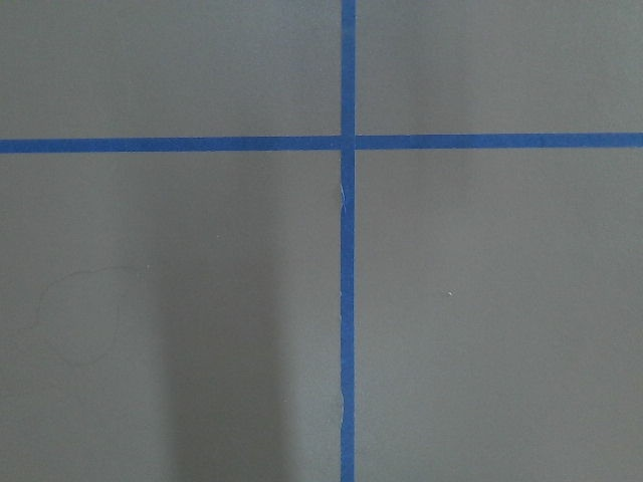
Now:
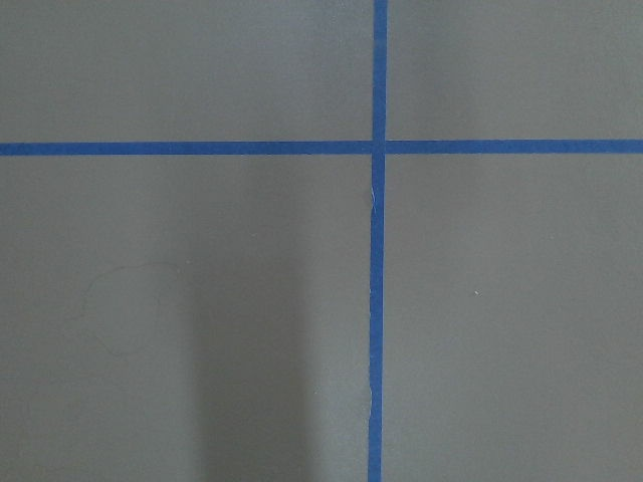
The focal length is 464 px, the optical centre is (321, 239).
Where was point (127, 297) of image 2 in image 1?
[84, 304]
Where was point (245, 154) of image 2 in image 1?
[207, 150]
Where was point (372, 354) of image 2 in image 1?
[343, 359]
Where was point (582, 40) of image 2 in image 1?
[559, 29]
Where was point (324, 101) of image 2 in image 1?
[289, 94]
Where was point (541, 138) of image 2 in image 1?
[516, 132]
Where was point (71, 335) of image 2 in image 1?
[25, 345]
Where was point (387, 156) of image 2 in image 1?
[357, 151]
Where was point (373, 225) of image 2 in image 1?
[343, 224]
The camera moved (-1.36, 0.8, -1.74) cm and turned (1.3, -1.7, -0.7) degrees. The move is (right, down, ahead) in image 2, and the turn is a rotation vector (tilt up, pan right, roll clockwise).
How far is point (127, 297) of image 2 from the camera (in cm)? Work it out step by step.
In image 1: (84, 304)
Lens distortion: small
Without the rotation = (84, 304) rotated by (-1.3, 1.7, 0.7) degrees = (100, 311)
Shift in x = 100 - 127 = -27 px
Pixels from centre = 100 - 321 = -221 px
Depth = (focal length * move right - pixels from centre * move ahead) / shift = (464 * (-1.36) - (-221) * (-1.74)) / (-27) = (-631.04 - 384.54) / (-27) = -1015.58 / (-27) = 37.6 cm
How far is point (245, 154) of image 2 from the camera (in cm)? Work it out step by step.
In image 1: (207, 150)
Lens distortion: small
Without the rotation = (207, 150) rotated by (-1.3, 1.7, 0.7) degrees = (223, 160)
Shift in x = 223 - 245 = -22 px
Pixels from centre = 223 - 321 = -98 px
Depth = (focal length * move right - pixels from centre * move ahead) / shift = (464 * (-1.36) - (-98) * (-1.74)) / (-22) = (-631.04 - 170.52) / (-22) = -801.56 / (-22) = 36.4 cm
